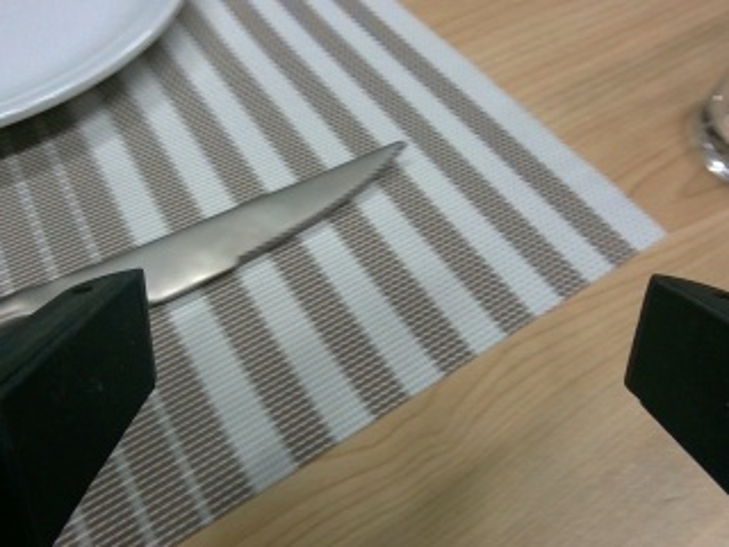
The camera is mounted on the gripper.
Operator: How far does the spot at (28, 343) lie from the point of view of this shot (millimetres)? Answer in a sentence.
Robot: From the lens, the spot at (28, 343) is about 61 millimetres away.
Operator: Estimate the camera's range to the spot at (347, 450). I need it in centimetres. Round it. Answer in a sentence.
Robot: The distance between the lens and the spot at (347, 450) is 12 centimetres.
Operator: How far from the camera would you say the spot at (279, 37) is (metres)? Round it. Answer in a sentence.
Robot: The spot at (279, 37) is at a depth of 0.21 metres.
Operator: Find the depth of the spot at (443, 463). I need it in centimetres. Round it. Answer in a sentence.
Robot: The spot at (443, 463) is at a depth of 12 centimetres.
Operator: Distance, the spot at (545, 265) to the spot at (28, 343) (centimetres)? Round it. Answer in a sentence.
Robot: Going straight from the spot at (545, 265) to the spot at (28, 343) covers 14 centimetres.
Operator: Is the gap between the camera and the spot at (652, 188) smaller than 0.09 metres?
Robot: Nope.
